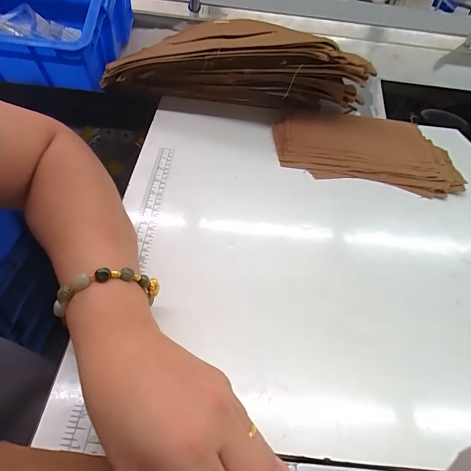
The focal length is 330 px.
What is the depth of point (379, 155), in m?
0.476
